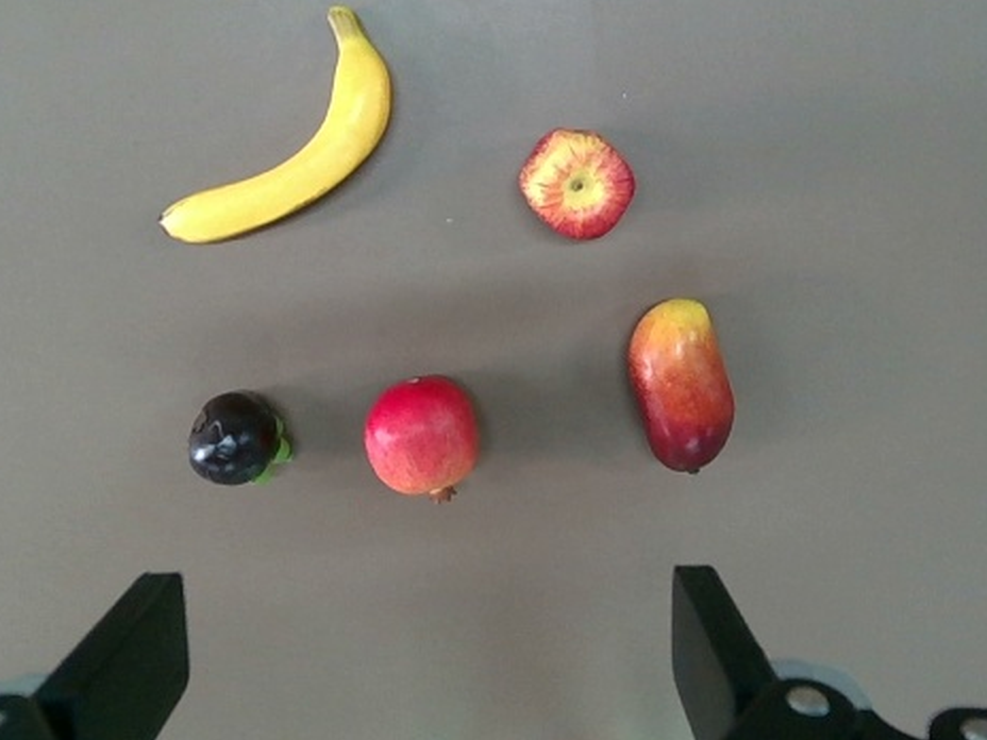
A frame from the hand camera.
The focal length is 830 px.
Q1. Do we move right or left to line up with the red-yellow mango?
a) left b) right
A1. b) right

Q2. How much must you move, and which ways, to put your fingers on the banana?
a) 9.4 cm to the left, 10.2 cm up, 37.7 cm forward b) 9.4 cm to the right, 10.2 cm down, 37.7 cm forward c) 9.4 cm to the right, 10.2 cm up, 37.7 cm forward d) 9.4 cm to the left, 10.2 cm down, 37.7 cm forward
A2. a) 9.4 cm to the left, 10.2 cm up, 37.7 cm forward

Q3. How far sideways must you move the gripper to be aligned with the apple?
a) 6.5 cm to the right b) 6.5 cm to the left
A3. a) 6.5 cm to the right

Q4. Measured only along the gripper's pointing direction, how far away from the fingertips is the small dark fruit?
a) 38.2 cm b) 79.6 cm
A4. a) 38.2 cm

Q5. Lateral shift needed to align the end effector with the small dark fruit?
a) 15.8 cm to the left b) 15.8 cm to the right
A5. a) 15.8 cm to the left

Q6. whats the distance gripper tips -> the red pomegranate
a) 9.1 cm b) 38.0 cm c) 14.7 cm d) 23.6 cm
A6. b) 38.0 cm

